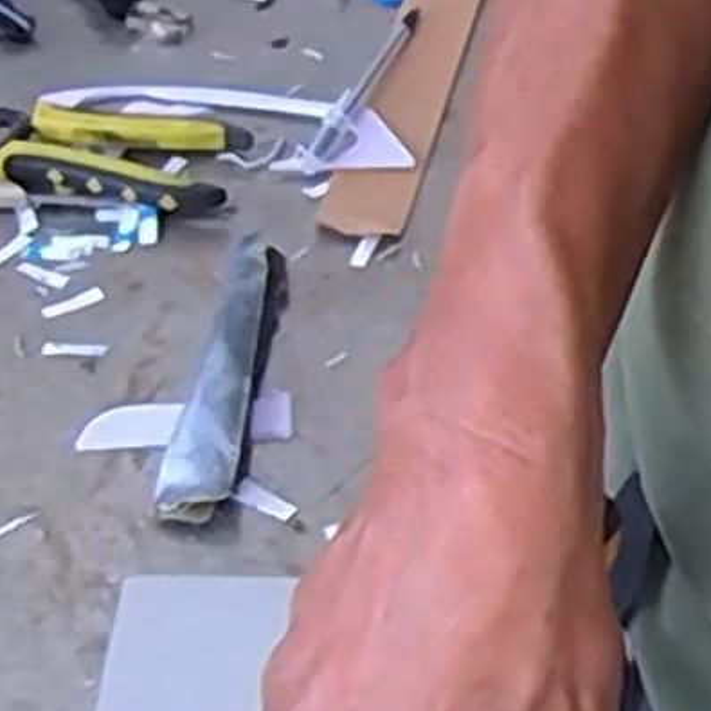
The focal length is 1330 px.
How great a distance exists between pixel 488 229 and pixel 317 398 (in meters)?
0.223

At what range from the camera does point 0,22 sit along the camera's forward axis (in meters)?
0.698

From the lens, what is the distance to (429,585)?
0.272 m

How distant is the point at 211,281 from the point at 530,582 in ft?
1.025

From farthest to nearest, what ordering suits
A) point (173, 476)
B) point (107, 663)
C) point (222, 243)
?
point (222, 243) > point (173, 476) > point (107, 663)

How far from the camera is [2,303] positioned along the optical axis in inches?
21.64

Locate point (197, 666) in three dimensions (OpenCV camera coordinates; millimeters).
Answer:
(-50, 98, 421)

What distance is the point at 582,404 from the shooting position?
0.270 m

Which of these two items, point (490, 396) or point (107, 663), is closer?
point (490, 396)

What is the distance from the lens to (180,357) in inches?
20.53

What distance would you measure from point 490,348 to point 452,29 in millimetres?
440

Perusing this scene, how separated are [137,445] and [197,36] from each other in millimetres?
282

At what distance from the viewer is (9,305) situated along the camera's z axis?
54.9cm

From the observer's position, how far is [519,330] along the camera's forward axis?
27.5cm

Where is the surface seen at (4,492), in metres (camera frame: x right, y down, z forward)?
(-0.124, 0.048, 0.477)

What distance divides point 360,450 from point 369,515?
198 millimetres

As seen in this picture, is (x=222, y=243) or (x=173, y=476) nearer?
(x=173, y=476)

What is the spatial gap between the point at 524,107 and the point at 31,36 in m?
0.456

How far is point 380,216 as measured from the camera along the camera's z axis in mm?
583

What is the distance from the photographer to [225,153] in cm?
61.3

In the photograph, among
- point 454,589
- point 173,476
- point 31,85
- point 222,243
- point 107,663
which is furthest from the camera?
point 31,85

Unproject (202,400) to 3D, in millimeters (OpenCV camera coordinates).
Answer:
(-56, 16, 490)

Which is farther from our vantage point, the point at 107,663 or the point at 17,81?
the point at 17,81
